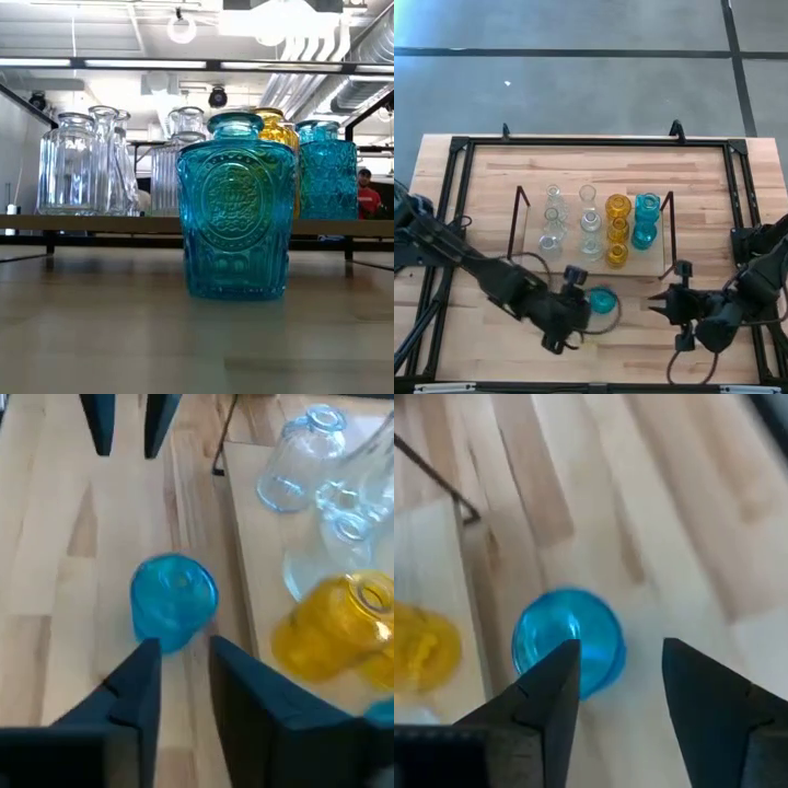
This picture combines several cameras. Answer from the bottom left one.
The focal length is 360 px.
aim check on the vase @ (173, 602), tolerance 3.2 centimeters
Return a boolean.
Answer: false
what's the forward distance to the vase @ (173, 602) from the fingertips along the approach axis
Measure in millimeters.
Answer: 156 millimeters
